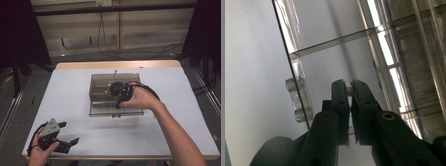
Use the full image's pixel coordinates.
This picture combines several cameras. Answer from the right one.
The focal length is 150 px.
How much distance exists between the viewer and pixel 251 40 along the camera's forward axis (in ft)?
0.649

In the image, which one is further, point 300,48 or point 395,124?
point 300,48

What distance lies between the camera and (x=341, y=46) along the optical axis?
194 mm

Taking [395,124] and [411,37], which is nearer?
[395,124]

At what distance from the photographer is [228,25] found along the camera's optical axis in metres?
0.198

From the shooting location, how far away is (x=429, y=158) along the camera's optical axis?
1.86 inches

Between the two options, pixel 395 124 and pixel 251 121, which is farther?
pixel 251 121

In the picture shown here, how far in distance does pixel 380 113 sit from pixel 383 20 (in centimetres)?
15.4

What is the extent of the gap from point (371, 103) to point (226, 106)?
20.8cm

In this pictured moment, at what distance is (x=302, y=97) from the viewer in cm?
11.5

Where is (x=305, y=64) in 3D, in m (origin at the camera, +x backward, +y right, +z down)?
(-0.196, -0.039, -0.024)

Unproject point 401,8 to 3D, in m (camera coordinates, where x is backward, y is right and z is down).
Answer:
(-0.186, 0.082, -0.092)

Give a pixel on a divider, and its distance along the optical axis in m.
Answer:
[337,41], 0.194 m

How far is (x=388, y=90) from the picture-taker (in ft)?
0.614

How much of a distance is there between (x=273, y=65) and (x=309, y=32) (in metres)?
0.064

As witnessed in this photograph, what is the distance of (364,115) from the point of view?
7.5cm

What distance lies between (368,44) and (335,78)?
0.061 m

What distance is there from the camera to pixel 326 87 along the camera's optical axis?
0.641ft
